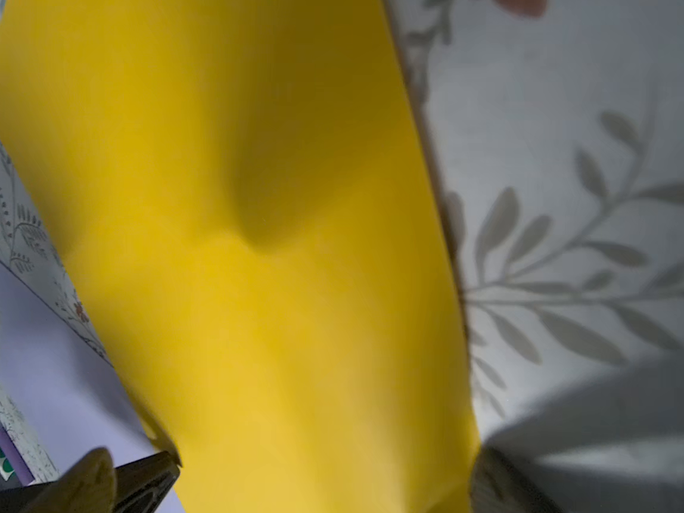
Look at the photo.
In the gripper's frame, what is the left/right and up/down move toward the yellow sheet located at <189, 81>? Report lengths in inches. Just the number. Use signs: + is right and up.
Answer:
[-1.1, 3.0]
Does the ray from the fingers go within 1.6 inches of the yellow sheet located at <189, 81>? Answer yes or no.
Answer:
No.
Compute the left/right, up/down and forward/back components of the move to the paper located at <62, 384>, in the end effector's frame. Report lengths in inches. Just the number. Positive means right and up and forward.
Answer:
[-7.1, -5.5, 6.4]
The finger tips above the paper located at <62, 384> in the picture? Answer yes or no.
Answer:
No.
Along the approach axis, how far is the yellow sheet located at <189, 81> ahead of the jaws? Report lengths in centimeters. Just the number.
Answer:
4.7
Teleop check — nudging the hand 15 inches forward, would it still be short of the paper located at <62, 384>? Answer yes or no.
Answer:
No.
